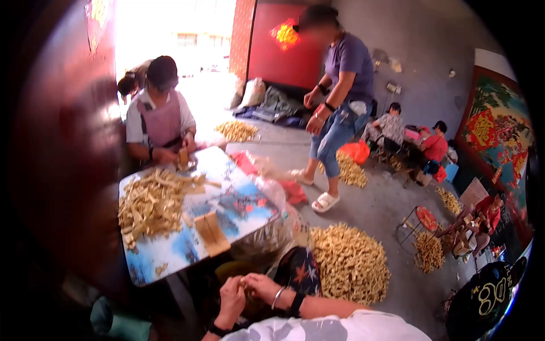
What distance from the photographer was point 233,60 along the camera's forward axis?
2.304m

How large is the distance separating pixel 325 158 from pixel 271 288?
828mm

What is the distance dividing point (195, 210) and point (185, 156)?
11.55 inches

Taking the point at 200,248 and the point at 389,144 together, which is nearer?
the point at 200,248

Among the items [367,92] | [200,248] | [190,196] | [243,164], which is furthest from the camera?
[243,164]

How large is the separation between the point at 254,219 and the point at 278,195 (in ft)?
0.511

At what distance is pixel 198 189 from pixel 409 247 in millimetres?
1543

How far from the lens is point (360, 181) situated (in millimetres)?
1581

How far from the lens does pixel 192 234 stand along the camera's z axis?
0.517 metres

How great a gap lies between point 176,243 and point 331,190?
41.09 inches

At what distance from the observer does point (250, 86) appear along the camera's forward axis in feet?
7.715

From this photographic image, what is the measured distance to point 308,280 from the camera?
53.6 cm

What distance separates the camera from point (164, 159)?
2.421 feet

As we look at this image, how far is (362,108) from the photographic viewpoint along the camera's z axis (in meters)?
0.818

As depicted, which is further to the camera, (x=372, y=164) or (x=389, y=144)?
(x=372, y=164)

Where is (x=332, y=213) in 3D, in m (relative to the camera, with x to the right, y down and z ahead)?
(0.474, 0.216, 1.313)

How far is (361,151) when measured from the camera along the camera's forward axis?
1740mm

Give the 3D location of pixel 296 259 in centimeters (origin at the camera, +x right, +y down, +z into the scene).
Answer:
(9.1, 27.7, 61.4)

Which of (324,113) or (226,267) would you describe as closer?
(226,267)

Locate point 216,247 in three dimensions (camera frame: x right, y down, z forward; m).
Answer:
(-0.167, 0.188, 0.490)

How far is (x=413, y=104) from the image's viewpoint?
6.895 feet

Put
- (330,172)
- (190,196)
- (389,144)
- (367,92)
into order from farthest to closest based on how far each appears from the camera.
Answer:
(389,144)
(330,172)
(367,92)
(190,196)

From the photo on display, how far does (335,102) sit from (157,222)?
37.42 inches
